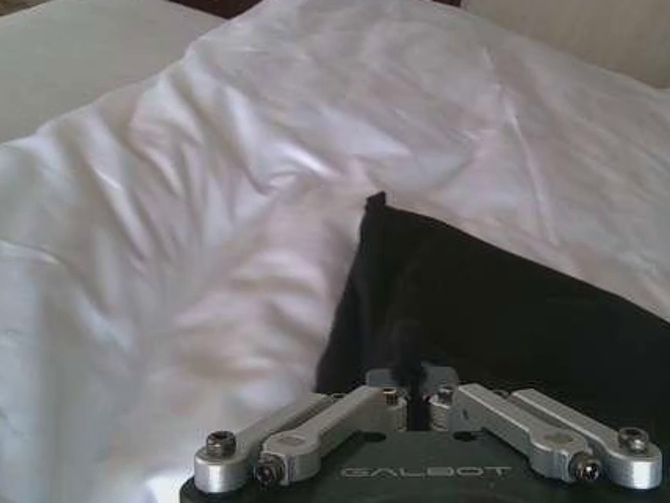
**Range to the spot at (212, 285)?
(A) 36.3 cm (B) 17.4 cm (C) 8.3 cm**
(A)

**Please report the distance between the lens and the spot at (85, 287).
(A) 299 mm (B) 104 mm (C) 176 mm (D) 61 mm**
(A)

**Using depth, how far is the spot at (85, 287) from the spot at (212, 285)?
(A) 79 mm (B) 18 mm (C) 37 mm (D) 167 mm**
(A)

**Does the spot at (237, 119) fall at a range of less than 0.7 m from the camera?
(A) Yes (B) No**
(A)

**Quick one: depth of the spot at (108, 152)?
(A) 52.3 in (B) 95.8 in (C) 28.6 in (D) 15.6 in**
(D)

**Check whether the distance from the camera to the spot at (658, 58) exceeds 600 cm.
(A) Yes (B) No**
(B)

